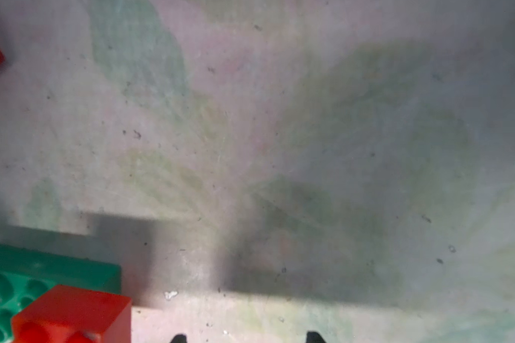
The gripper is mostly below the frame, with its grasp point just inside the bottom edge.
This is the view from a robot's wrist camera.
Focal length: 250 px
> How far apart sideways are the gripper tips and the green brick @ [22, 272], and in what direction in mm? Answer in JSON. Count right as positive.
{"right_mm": -91}
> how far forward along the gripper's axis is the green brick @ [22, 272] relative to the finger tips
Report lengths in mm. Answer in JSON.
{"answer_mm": 18}
